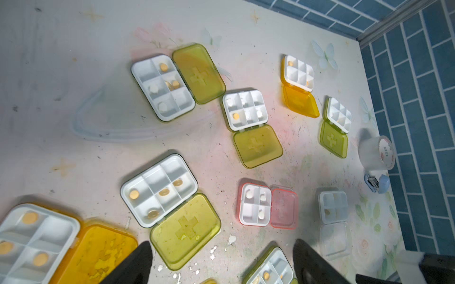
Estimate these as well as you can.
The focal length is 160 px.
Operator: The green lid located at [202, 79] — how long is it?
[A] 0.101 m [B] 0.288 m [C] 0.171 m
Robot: A
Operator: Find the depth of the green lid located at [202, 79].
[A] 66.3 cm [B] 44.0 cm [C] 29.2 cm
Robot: C
